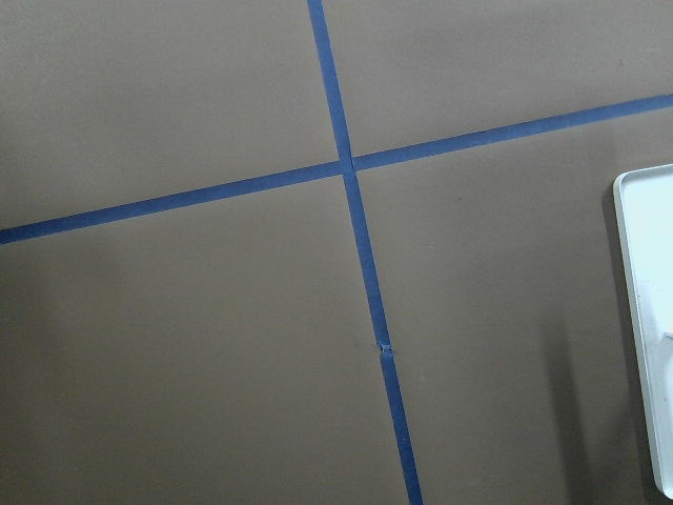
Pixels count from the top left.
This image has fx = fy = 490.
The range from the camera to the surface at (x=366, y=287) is 35.1cm.
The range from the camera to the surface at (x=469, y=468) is 35.8cm.
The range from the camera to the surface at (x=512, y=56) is 34.5cm.
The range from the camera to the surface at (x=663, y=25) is 34.5cm.
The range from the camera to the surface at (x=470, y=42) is 34.4cm.
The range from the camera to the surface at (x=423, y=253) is 35.1cm.
